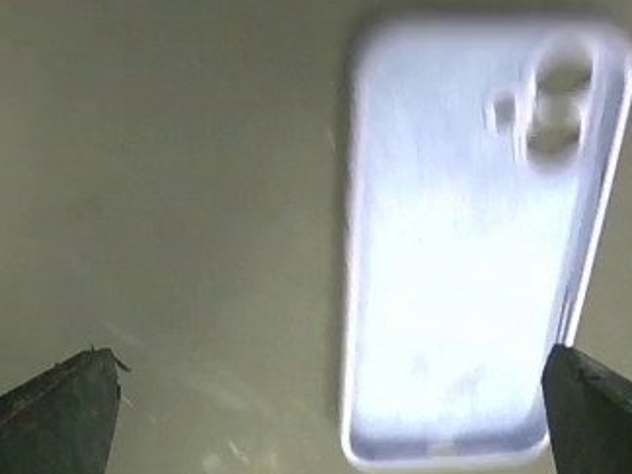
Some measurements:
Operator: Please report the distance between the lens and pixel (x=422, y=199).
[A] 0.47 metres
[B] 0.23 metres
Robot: [B]
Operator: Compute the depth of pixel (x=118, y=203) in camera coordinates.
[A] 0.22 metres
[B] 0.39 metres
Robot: [A]
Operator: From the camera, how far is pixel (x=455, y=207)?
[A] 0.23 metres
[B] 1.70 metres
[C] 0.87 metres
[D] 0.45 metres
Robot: [A]
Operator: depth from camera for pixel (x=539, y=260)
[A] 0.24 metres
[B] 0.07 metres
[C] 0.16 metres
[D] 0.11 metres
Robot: [A]
